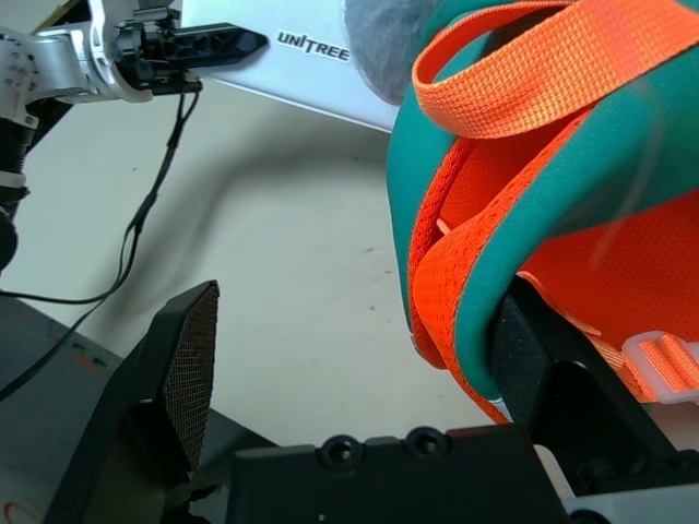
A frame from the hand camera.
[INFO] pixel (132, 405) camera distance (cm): 7.8
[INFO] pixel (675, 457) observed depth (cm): 6.6
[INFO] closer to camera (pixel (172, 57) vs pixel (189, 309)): pixel (189, 309)
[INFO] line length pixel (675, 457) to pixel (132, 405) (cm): 9.1
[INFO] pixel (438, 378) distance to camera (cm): 36.1
